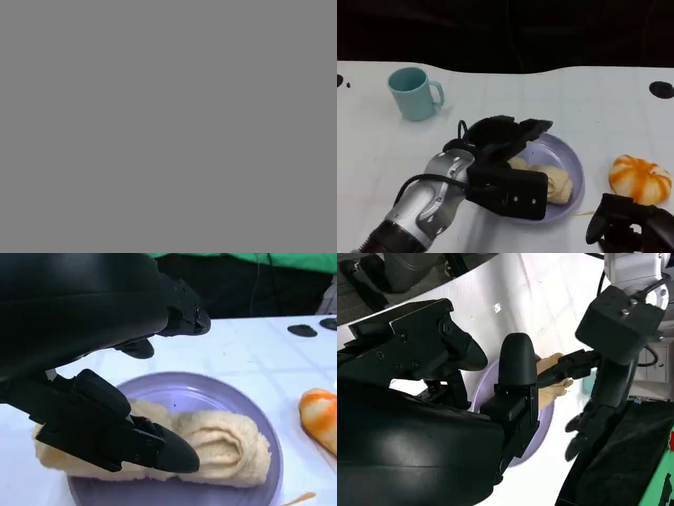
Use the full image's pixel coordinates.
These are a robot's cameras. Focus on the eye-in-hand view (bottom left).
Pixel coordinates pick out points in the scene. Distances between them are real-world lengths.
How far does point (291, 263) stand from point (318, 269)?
0.293 ft

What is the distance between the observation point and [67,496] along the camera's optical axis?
18.0 centimetres

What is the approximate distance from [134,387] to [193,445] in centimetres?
13.6

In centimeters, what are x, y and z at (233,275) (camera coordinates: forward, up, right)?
(69.6, 35.4, 21.1)

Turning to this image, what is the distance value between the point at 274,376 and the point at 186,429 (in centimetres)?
20.9

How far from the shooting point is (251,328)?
443 millimetres

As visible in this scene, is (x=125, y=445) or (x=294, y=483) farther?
(x=294, y=483)

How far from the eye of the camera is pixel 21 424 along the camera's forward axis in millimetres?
247

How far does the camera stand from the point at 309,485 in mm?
183

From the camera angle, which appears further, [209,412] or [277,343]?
[277,343]

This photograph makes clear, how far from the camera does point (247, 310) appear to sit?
2.502ft

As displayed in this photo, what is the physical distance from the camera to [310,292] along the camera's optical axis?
0.697 m

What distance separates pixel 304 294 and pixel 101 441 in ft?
2.779

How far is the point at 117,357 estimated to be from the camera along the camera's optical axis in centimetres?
36.3

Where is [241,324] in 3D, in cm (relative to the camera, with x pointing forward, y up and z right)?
(46.0, 12.6, 15.6)

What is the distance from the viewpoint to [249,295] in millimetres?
731

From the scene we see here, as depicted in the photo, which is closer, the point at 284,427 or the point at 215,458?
the point at 215,458

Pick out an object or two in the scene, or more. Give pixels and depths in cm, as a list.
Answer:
- towel [211, 447]: 15.3 cm
- plate [211, 397]: 26.2 cm
